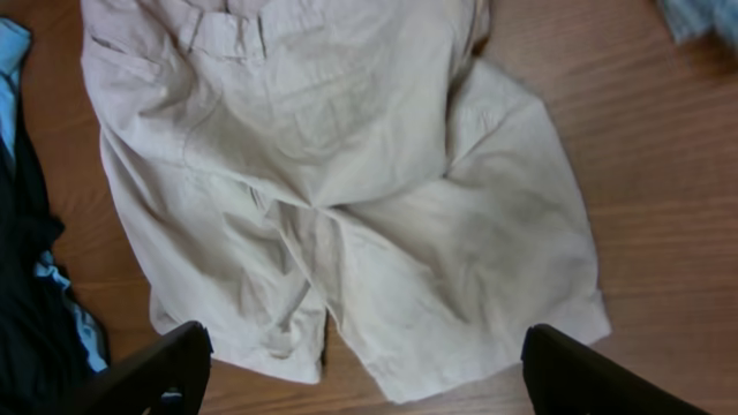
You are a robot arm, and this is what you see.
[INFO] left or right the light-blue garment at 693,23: right
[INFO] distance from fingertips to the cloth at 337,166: 0.30 meters
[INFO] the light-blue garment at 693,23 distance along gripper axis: 0.22 meters
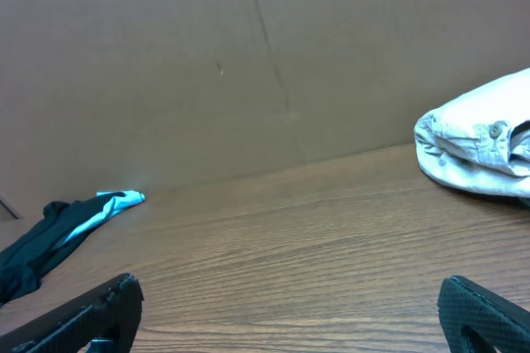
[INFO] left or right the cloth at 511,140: right
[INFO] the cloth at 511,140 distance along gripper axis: 0.26 meters
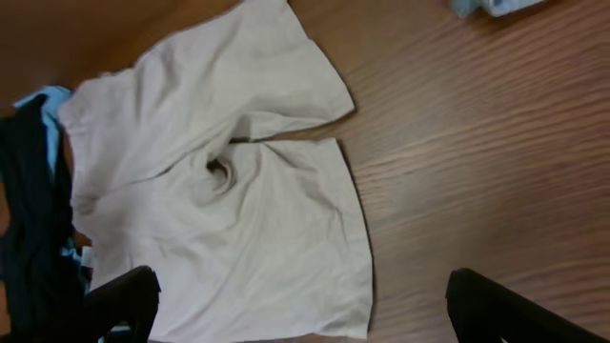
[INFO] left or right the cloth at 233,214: left
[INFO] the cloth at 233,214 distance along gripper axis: 0.32 meters
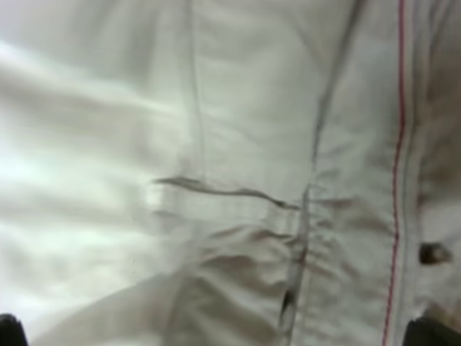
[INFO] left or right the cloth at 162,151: left
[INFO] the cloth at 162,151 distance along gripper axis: 0.10 meters
